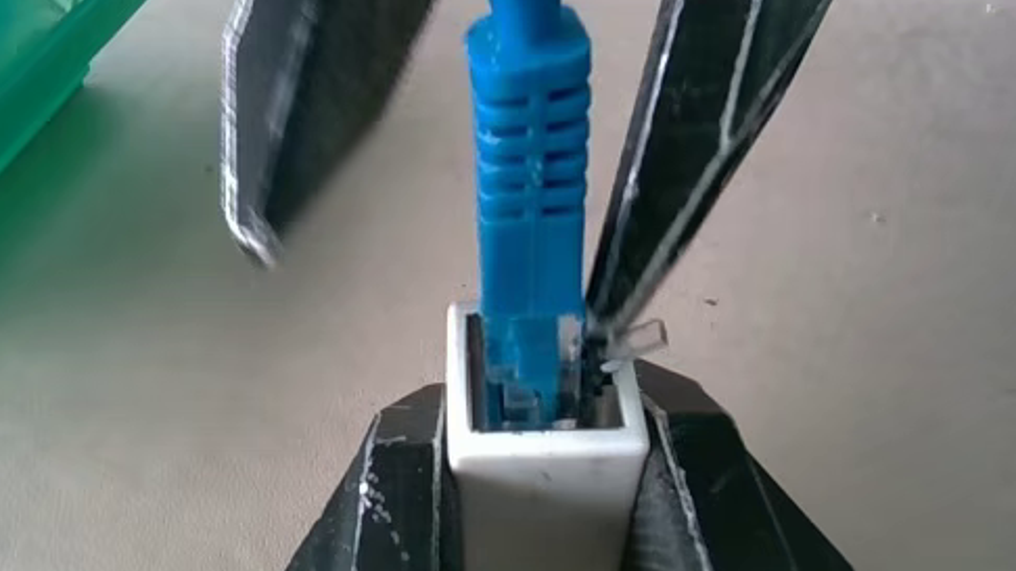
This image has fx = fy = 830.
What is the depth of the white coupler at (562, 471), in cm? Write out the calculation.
Actual size: about 1.7 cm
Endpoints: (452, 471), (640, 471)
Size in pixels = 640 - 452 = 188 px
Depth = focal length * actual size / size in pixels = 830 * 1.7 / 188 = 7.5 cm
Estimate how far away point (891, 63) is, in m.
0.176
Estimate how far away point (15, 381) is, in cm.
11.9
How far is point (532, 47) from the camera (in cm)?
6.2
